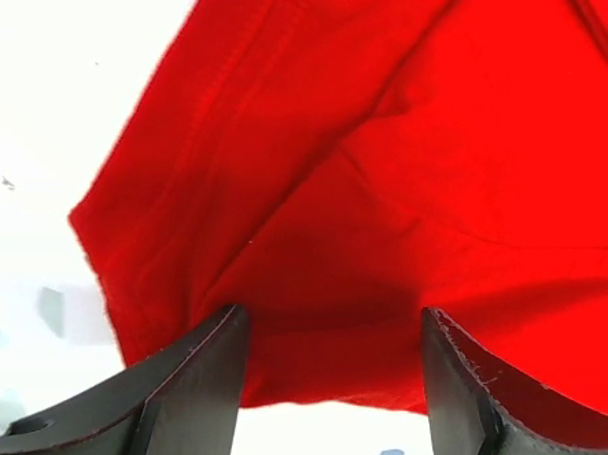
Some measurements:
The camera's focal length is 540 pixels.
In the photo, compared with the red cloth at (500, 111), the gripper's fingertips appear lower.
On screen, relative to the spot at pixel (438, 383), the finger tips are higher.
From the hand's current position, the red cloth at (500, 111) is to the right.
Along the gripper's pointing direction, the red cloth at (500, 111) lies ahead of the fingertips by 0.04 metres.
